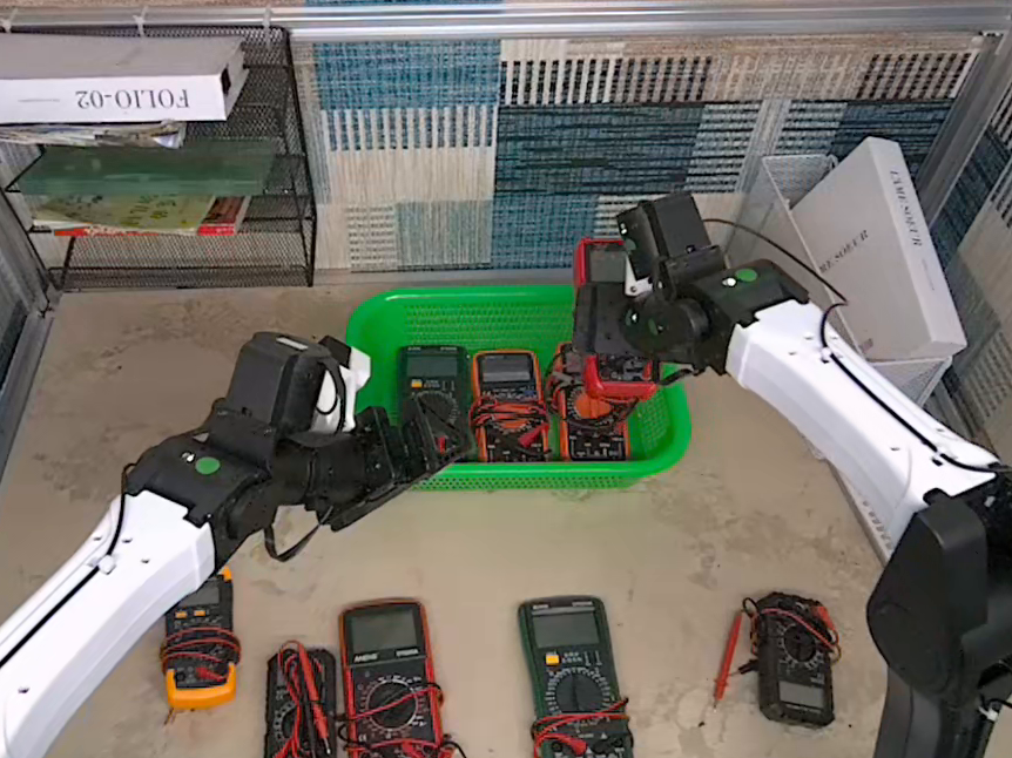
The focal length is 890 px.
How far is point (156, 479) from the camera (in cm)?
56.3
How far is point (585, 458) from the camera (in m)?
1.011
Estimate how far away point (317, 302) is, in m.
1.211
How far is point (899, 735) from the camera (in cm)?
60.0
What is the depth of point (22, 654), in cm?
45.7
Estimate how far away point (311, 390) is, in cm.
63.5
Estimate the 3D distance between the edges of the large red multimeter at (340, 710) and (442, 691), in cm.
9.6
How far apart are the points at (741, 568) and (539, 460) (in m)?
0.243
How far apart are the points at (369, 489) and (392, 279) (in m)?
0.609
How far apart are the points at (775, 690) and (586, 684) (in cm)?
17.5
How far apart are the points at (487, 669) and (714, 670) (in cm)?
22.6
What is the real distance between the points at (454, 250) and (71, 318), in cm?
53.2
